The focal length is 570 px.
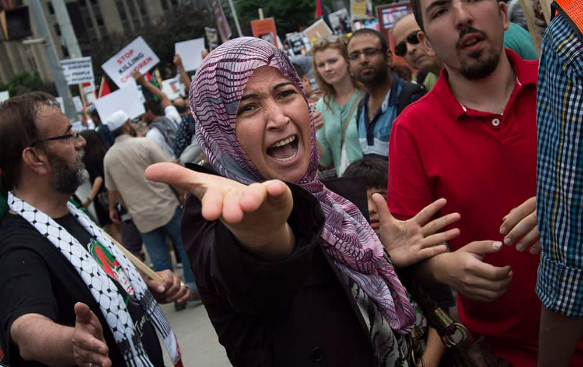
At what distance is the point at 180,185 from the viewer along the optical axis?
112 cm

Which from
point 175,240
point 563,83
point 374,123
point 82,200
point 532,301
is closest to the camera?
point 563,83

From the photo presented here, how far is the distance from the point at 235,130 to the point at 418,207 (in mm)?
780

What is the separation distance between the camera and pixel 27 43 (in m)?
13.8

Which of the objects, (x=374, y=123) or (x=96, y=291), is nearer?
(x=96, y=291)

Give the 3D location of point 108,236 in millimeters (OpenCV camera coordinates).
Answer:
(-932, 272, 2891)

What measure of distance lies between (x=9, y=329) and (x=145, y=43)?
26.4 ft

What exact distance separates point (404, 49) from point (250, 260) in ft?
13.4

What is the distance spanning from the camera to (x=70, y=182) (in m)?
2.66

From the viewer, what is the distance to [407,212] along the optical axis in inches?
82.4

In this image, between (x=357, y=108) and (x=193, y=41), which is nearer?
(x=357, y=108)

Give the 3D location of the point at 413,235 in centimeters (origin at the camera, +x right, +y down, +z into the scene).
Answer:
(41, 17, 192)

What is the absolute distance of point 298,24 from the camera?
41812 millimetres

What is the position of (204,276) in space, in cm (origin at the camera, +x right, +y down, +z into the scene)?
(-22, 24, 145)

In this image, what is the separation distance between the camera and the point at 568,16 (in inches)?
44.6

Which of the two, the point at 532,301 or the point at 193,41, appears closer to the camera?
the point at 532,301

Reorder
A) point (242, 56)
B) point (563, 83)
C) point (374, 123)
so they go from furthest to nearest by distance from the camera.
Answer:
point (374, 123)
point (242, 56)
point (563, 83)

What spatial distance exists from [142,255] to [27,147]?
251 inches

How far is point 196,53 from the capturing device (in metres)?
9.23

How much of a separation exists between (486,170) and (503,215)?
0.53 feet

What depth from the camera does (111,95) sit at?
841cm

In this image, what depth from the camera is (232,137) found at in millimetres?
1688

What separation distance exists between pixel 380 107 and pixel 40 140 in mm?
2393
